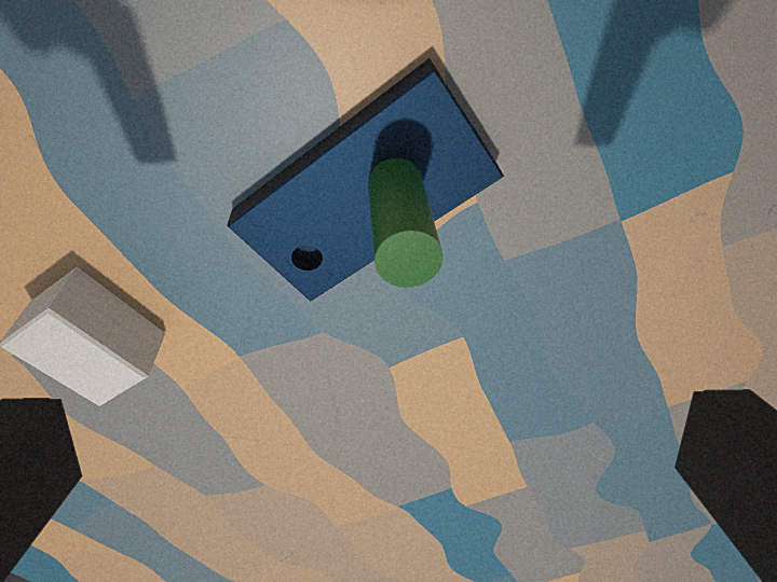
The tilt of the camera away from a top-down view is 38°.
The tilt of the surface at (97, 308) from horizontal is 90°.
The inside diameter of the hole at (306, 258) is 9 mm.
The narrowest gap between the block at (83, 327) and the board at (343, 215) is 52 mm.
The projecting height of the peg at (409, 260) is 37 mm.
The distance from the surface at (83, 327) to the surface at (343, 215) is 84 mm.
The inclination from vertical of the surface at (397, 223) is 0°.
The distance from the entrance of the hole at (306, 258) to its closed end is 8 mm.
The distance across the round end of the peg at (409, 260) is 15 mm.
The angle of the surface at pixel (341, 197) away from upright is 90°.
